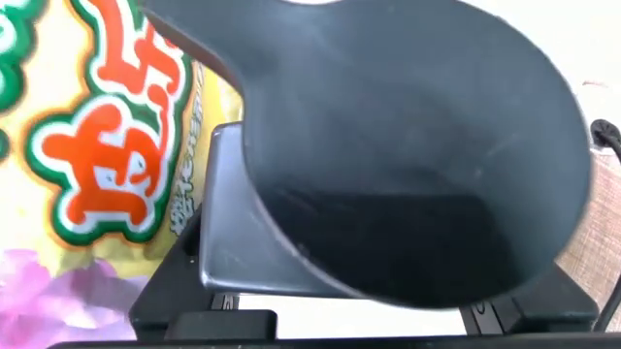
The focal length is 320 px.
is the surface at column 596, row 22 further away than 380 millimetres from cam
No
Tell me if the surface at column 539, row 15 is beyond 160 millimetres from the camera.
Yes
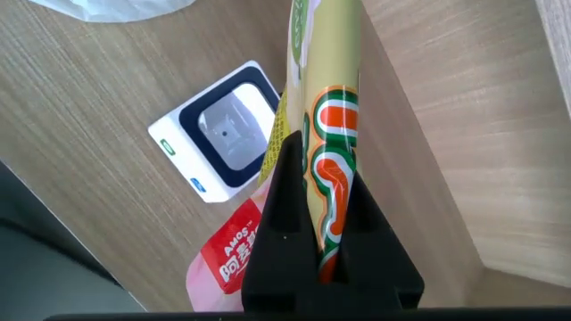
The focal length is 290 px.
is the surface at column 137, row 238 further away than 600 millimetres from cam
No
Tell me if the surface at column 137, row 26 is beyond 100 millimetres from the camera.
Yes
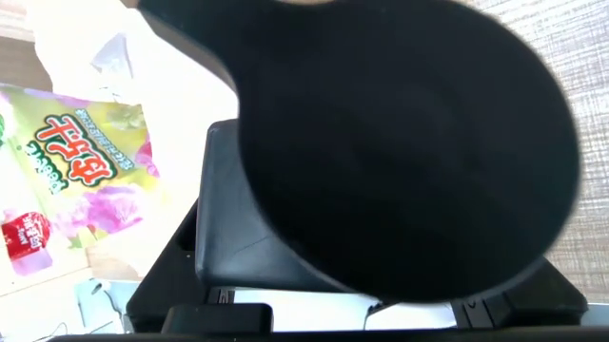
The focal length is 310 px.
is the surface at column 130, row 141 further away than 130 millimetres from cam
Yes
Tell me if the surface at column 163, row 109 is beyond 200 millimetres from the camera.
Yes
